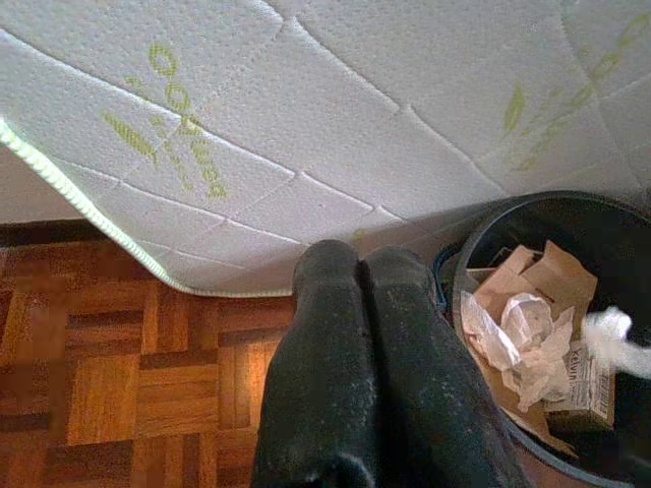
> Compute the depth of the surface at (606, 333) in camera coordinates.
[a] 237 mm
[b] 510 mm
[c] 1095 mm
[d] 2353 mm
b
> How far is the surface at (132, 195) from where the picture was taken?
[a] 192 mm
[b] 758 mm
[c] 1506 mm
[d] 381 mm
d
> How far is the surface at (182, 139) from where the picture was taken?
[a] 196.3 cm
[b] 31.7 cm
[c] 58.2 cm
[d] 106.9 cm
b
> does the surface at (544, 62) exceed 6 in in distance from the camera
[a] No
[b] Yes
b
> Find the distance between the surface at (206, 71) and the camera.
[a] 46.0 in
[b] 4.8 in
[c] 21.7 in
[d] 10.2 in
d
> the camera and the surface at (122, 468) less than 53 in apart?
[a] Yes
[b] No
a
